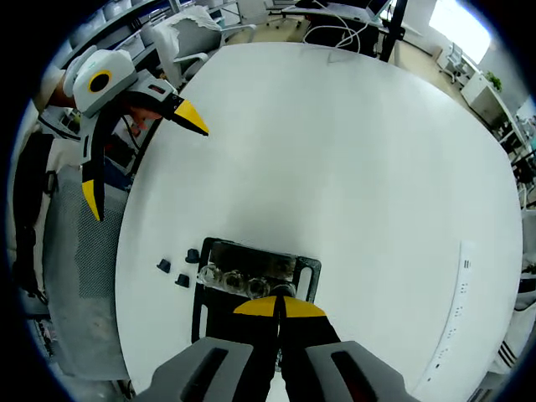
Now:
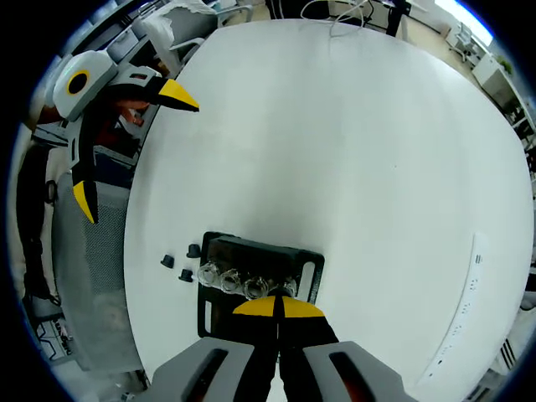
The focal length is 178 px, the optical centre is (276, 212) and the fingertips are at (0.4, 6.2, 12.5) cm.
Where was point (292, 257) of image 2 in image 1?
[292, 258]
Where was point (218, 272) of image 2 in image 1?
[220, 273]
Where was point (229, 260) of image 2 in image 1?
[230, 262]
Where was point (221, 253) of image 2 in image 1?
[224, 254]
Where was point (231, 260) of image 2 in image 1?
[232, 262]
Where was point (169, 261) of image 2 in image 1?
[166, 266]
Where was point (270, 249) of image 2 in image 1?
[270, 251]
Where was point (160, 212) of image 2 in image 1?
[158, 218]
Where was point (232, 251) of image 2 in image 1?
[234, 253]
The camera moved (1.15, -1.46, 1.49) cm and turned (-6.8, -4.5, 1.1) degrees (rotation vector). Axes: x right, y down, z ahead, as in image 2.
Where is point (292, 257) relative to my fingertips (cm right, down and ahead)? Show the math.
In image 1: (292, 258)
Lens distortion: small
Corrected for the turn = (292, 258) rotated by (6.8, 4.5, -1.1) degrees = (306, 236)
Parallax in y = 236 - 257 = -21 px
Pixels from centre = 236 - 212 = 24 px
Depth = (focal length * move down - pixels from centre * move ahead) / parallax = (178 * (-1.46) - 24 * 1.49) / (-21) = (-259.88 - 35.76) / (-21) = -295.64 / (-21) = 14.1 cm
Right of the camera = (x - centre x) * depth / focal length = (292 - 276) * 14.1 / 178 = 1.3 cm
Down from the camera = (y - centre y) * depth / focal length = (257 - 212) * 14.1 / 178 = 3.6 cm
Offset = (right, down, depth) - fingertips = (1.3, 3.6, 14.1) - (0.4, 6.2, 12.5) = (0.9, -2.6, 1.6) cm
Between the fingers? no
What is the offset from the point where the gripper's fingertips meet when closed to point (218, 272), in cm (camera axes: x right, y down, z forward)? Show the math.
In image 1: (220, 273)
Lens distortion: small
Corrected for the turn = (220, 273) rotated by (6.8, 4.5, -1.1) degrees = (237, 250)
Parallax in y = 250 - 272 = -22 px
Pixels from centre = 250 - 212 = 38 px
Depth = (focal length * move down - pixels from centre * move ahead) / parallax = (178 * (-1.46) - 38 * 1.49) / (-22) = (-259.88 - 56.62) / (-22) = -316.5 / (-22) = 14.4 cm
Right of the camera ~ -5.1 cm
Down from the camera ~ 5.3 cm
Offset = (right, down, depth) - fingertips = (-5.1, 5.3, 14.4) - (0.4, 6.2, 12.5) = (-5.5, -0.9, 1.9) cm
Between the fingers? no
